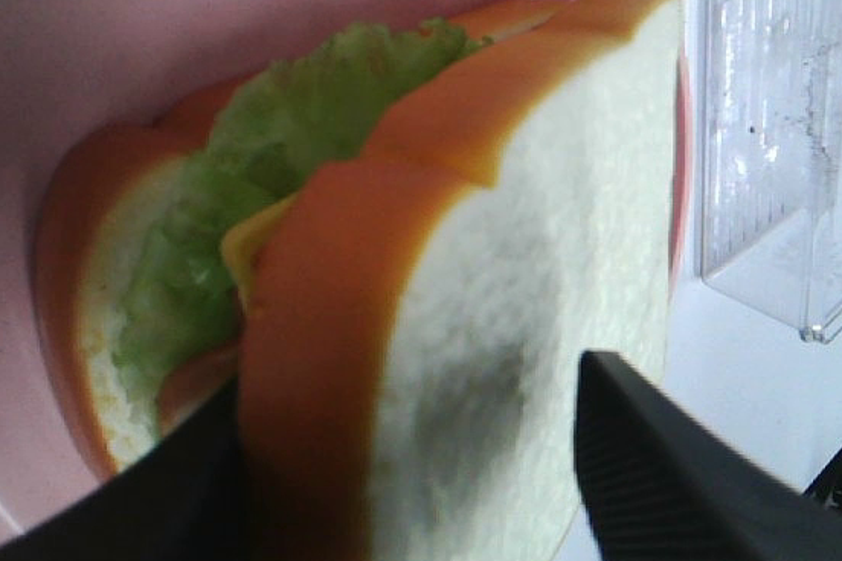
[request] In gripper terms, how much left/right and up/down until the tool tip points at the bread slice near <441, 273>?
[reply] right 0.1 centimeters; up 3.6 centimeters
